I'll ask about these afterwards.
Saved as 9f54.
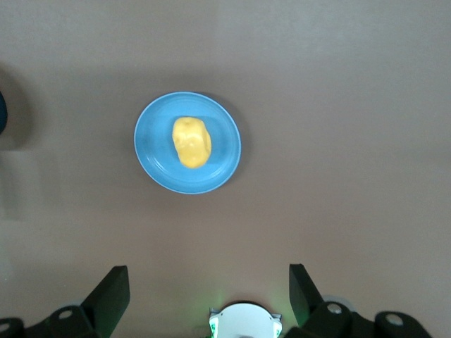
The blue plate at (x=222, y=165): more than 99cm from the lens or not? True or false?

false

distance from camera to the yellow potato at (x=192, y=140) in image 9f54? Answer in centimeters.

46.5cm

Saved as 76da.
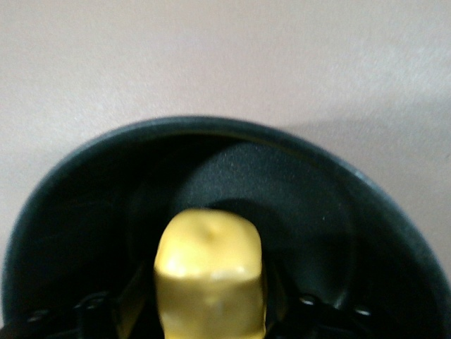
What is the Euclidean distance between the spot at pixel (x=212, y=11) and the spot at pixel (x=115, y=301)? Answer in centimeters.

16.0cm

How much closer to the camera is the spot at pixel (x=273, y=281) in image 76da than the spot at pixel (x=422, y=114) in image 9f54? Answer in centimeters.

32.4cm

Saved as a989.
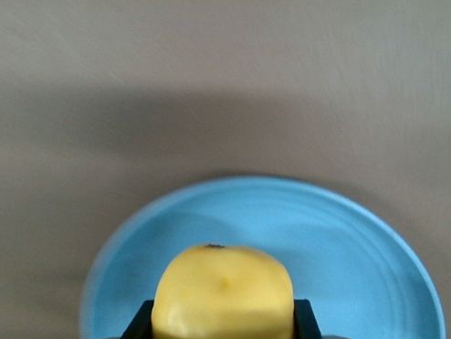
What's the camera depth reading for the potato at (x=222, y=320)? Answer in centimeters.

12.7cm

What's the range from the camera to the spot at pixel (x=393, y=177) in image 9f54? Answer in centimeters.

51.6cm

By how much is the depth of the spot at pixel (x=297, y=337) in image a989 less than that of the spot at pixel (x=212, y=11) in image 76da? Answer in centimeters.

2.6cm

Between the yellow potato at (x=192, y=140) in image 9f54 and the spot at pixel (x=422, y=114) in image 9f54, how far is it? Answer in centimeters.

39.7cm

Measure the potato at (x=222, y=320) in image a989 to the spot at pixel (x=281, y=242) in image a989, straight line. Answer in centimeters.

7.5cm

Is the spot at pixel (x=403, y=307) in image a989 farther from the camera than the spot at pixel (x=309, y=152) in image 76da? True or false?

true

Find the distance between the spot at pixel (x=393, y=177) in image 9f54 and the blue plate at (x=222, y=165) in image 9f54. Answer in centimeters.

32.8cm

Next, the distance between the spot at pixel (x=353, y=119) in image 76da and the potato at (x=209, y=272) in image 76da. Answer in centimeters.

11.3cm

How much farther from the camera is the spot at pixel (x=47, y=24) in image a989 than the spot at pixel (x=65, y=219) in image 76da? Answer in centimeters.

7.4cm

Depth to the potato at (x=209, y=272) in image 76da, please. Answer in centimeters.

12.7cm

